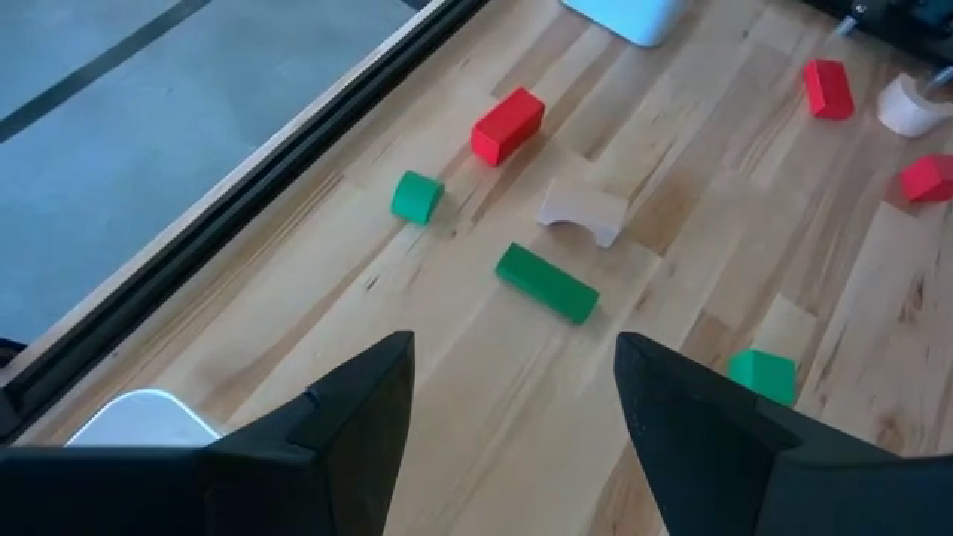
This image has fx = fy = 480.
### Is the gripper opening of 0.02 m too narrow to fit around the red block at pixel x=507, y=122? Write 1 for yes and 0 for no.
1

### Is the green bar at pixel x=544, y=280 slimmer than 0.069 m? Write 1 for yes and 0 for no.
1

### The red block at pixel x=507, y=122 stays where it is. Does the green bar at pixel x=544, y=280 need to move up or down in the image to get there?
up

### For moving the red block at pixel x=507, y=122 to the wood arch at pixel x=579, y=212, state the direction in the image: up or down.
down

